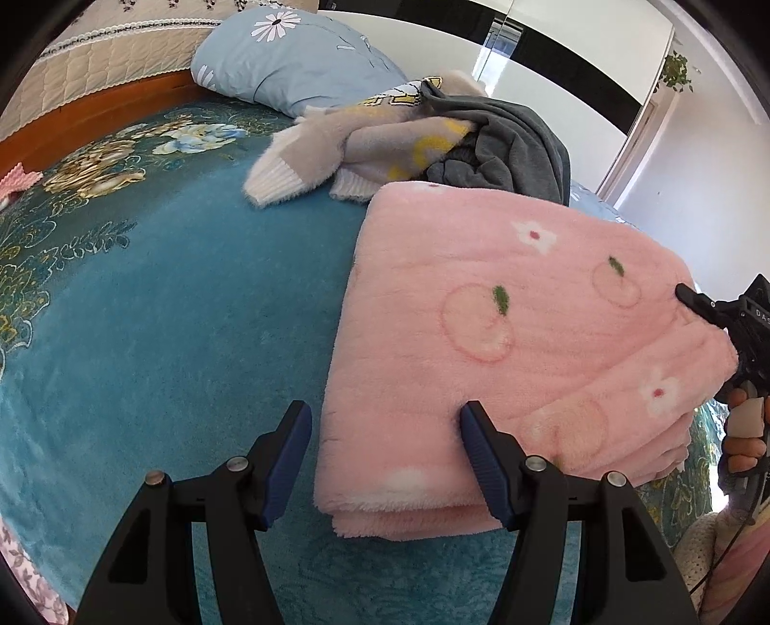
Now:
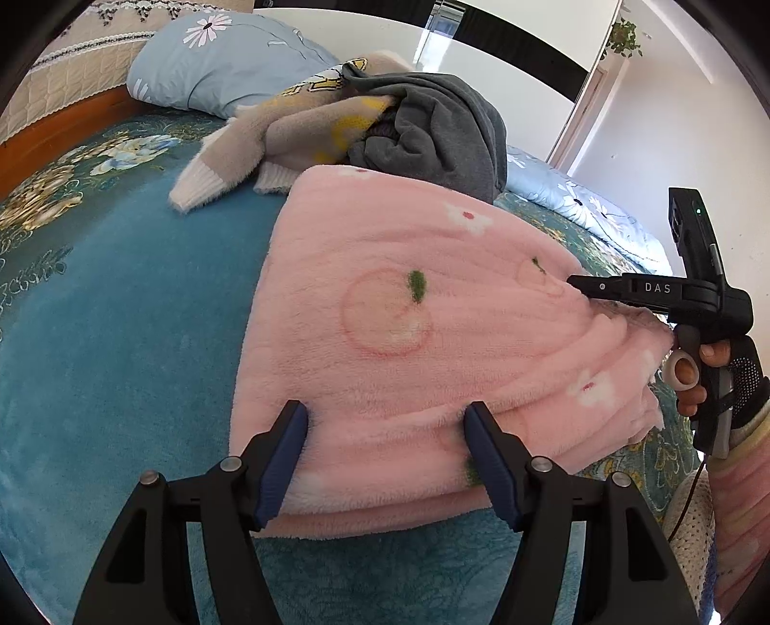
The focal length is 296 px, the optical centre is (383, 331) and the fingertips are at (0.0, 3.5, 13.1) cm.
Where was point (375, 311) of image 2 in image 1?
[468, 320]
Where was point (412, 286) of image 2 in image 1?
[497, 300]
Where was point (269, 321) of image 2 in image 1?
[362, 325]
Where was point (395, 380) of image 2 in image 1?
[487, 386]
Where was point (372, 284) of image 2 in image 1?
[464, 296]
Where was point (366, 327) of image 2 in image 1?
[462, 333]
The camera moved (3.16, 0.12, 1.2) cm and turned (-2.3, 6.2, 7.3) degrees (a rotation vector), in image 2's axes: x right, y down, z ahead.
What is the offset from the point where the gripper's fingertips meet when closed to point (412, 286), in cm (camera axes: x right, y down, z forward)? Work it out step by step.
Same point in image 1: (497, 300)
Lens distortion: too large to triangulate
Depth by eye: about 14.3 cm
Right of the camera = (x - centre x) * depth / focal length = (412 - 383) * 14.3 / 296 = 1.4 cm
Down from the camera = (y - centre y) * depth / focal length = (286 - 331) * 14.3 / 296 = -2.2 cm
From the fingertips = (right, down, depth) - fingertips = (1.4, -2.2, 14.3) - (0.0, 3.5, 13.1) = (1.4, -5.7, 1.2) cm
Is that point where the fingertips would close? no
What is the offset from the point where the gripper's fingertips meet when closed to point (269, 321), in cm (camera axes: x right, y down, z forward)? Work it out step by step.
Same point in image 1: (362, 325)
Lens distortion: too large to triangulate
Depth by eye: about 13.0 cm
Right of the camera: about -5.3 cm
Down from the camera: about -0.4 cm
From the fingertips = (right, down, depth) - fingertips = (-5.3, -0.4, 13.0) - (0.0, 3.5, 13.1) = (-5.3, -3.9, -0.1) cm
Is that point where the fingertips would close? no
